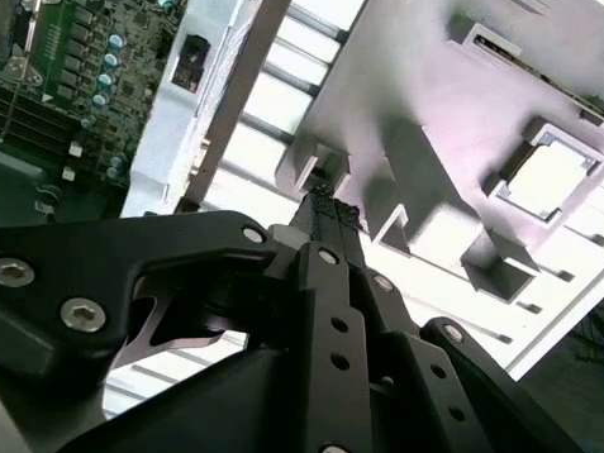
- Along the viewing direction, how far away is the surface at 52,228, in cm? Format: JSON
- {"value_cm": 8.5}
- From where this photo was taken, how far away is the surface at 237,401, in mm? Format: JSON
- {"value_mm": 73}
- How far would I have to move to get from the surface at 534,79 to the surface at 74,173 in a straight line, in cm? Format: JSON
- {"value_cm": 32.3}
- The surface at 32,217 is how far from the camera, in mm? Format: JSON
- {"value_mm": 324}
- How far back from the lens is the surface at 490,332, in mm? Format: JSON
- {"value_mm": 464}
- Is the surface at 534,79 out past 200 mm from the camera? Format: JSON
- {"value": true}
